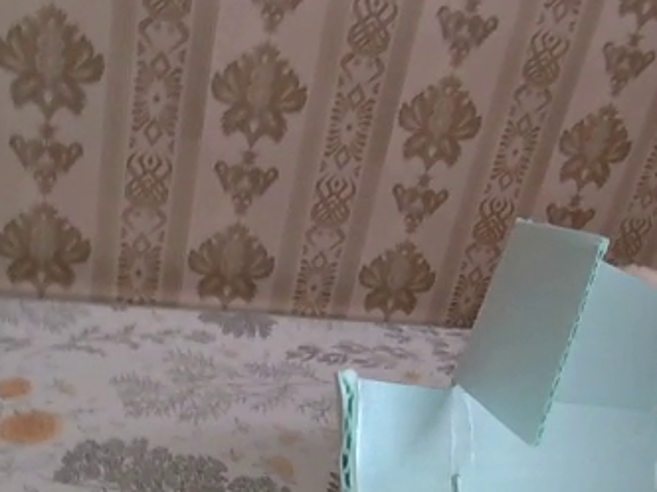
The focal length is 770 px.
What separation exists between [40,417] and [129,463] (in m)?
0.062

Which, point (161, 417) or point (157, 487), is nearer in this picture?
point (157, 487)

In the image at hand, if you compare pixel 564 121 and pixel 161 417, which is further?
pixel 564 121

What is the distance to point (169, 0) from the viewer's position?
526mm

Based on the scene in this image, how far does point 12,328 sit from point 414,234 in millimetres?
317

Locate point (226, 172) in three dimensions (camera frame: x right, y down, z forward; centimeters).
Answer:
(-7.6, -5.3, 58.3)

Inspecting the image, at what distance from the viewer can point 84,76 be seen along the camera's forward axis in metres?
0.533

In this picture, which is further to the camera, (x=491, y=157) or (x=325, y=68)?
(x=491, y=157)

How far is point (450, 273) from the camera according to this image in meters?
0.666

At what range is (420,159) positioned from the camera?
0.615 meters

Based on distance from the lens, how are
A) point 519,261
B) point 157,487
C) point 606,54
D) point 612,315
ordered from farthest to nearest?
point 606,54
point 157,487
point 612,315
point 519,261

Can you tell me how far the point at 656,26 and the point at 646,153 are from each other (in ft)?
0.341

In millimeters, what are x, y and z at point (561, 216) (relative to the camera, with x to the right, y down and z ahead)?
(200, -25, 667)

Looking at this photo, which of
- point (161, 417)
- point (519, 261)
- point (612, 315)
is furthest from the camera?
point (161, 417)

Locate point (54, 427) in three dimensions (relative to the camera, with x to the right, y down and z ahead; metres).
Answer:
(-0.155, 0.103, 0.428)

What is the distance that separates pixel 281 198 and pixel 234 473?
24.2 cm

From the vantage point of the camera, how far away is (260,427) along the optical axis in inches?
18.37

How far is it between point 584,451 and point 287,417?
12.01 inches

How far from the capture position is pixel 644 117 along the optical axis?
64.5 centimetres

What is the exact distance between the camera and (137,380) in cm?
48.6

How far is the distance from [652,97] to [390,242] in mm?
244

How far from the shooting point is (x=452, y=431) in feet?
0.506

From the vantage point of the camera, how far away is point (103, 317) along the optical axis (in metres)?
0.546
